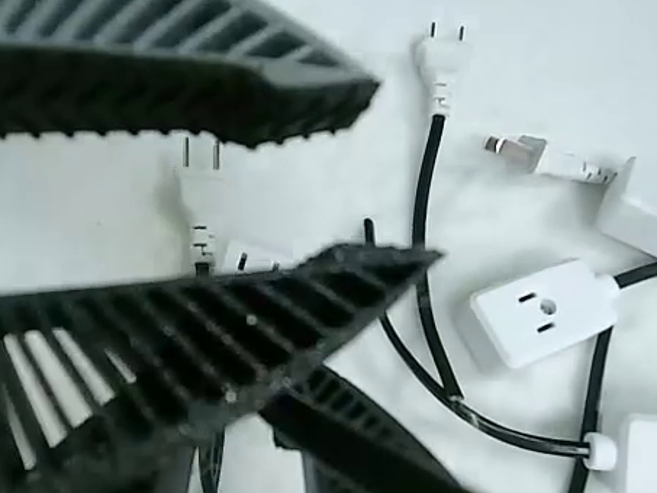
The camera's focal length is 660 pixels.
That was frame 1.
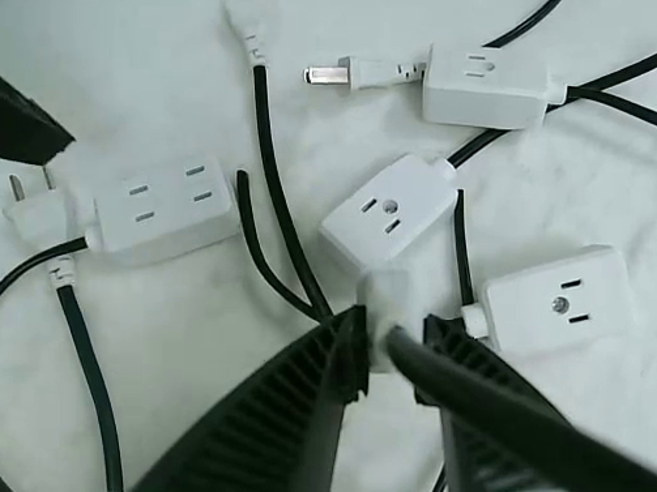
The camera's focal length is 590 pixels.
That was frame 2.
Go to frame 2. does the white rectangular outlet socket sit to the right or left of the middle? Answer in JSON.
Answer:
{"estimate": "left"}
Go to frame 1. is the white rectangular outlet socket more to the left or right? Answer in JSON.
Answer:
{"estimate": "right"}
